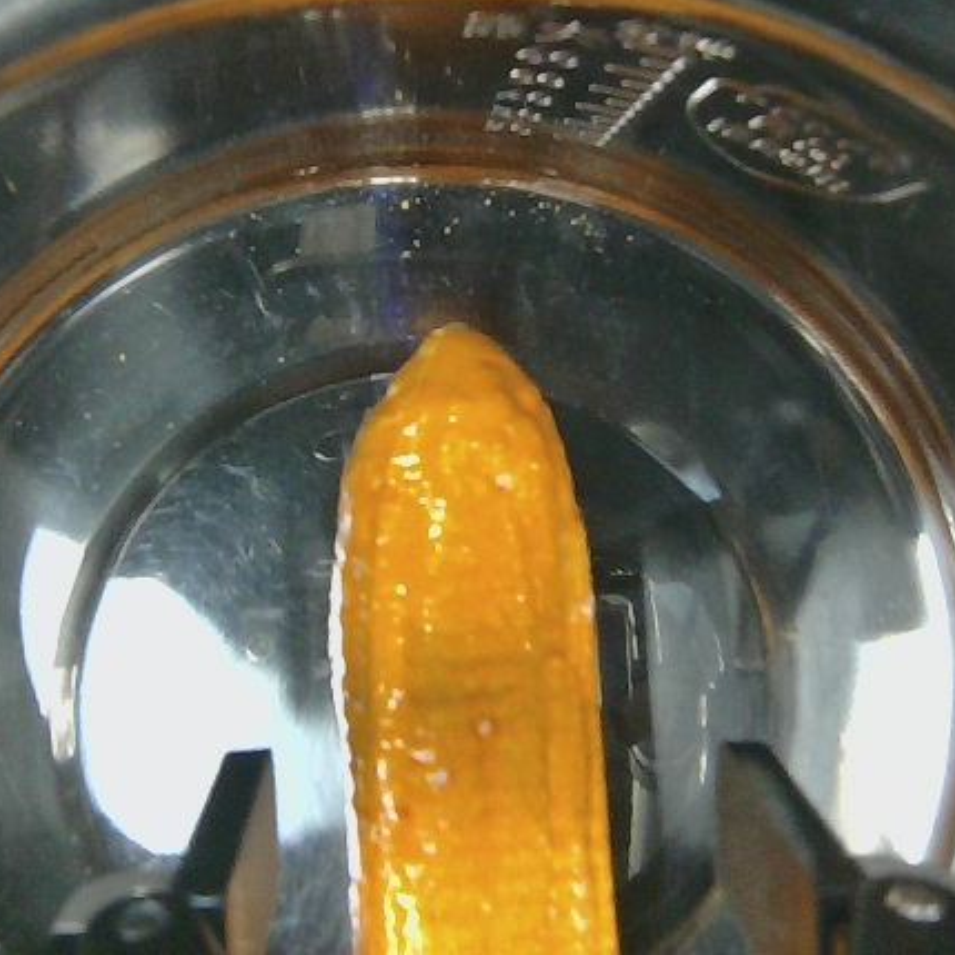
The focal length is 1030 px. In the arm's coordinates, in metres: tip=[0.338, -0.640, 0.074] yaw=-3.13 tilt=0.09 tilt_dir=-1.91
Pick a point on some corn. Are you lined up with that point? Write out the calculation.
Corn: pixel (465, 647)
Going straight down, the gripper lands at: (493, 800)
Gap right in the image ≈ -0.005 m
Gap up in the image ≈ 0.027 m
Image right, in the arm's axes = (cos(yaw), sin(yaw)) = (cos(-3.13), sin(-3.13)) = (-1.000, -0.012)
Image up, in the arm's axes = (-sin(yaw), cos(yaw)) = (0.012, -1.000)
Move = gap right × image right + gap up × image up = -0.005 × (-1.000, -0.012) + 0.027 × (0.012, -1.000) = (0.005, -0.027) m
Goal = tip + move = (0.338, -0.640) + (0.005, -0.027) = (0.343, -0.667) m
Length of the move = √(0.005² + (-0.027)²) = 0.027 m
Lined up (within 0.02 m)? 0.027 ≥ 0.02, so no
